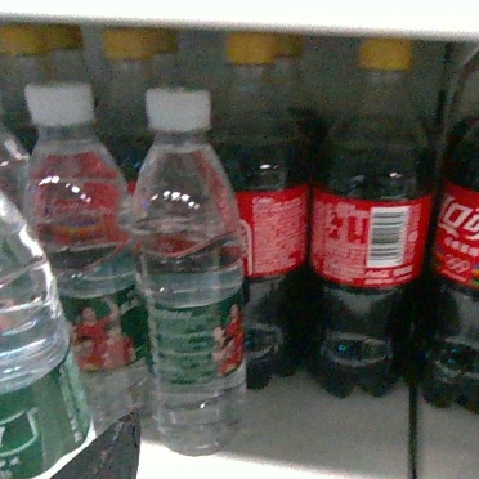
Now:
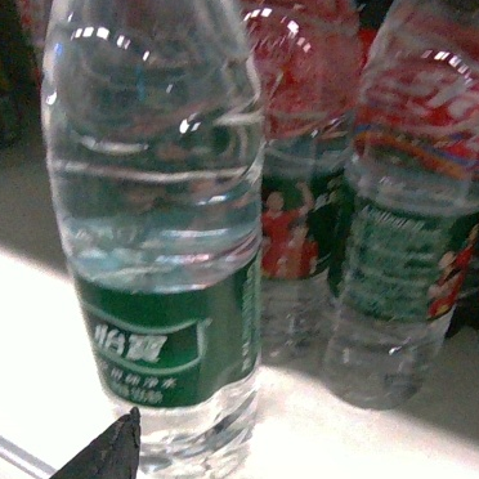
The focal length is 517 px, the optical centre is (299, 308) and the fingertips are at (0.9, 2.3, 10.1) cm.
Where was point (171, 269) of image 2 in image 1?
[0, 378]
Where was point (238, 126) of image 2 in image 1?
[29, 273]
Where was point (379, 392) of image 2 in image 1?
[206, 439]
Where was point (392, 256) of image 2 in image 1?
[177, 338]
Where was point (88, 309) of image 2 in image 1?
out of view
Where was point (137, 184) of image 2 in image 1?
out of view
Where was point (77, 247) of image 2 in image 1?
out of view
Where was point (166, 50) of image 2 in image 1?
out of view
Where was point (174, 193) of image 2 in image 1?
out of view
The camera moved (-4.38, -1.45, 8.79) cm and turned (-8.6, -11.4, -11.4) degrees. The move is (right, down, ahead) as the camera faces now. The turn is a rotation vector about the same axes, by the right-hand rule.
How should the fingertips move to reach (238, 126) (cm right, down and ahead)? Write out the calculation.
Match in image 1: (29, 273)
Lens distortion: small
Without the rotation = (29, 273) rotated by (8.6, 11.4, 11.4) degrees = (162, 159)
Disparity in x = 162 - 238 = -76 px
Pixels from centre = 162 - 299 = -137 px
Depth = (focal length · move right - pixels from centre · move ahead) / disparity = (517 · (-4.38) - (-137) · 8.79) / (-76) = (-2264.46 - (-1204.23)) / (-76) = -1060.23 / (-76) = 14.0 cm
Right of the camera = (x - centre x) · depth / focal length = (238 - 299) · 14.0 / 517 = -1.7 cm
Down from the camera = (y - centre y) · depth / focal length = (126 - 308) · 14.0 / 517 = -4.9 cm
From the fingertips = (right, down, depth) - fingertips = (-1.7, -4.9, 14.0) - (0.9, 2.3, 10.1) = (-2.6, -7.2, 3.9) cm
Between the fingers? no
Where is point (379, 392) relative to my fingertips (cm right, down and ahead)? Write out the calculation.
Match in image 1: (206, 439)
Lens distortion: small
Without the rotation = (206, 439) rotated by (8.6, 11.4, 11.4) degrees = (295, 348)
Disparity in x = 295 - 379 = -84 px
Pixels from centre = 295 - 299 = -4 px
Depth = (focal length · move right - pixels from centre · move ahead) / disparity = (517 · (-4.38) - (-4) · 8.79) / (-84) = (-2264.46 - (-35.16)) / (-84) = -2229.3 / (-84) = 26.5 cm
Right of the camera = (x - centre x) · depth / focal length = (379 - 299) · 26.5 / 517 = 4.1 cm
Down from the camera = (y - centre y) · depth / focal length = (392 - 308) · 26.5 / 517 = 4.3 cm
From the fingertips = (right, down, depth) - fingertips = (4.1, 4.3, 26.5) - (0.9, 2.3, 10.1) = (3.2, 2.0, 16.4) cm
Between the fingers? no
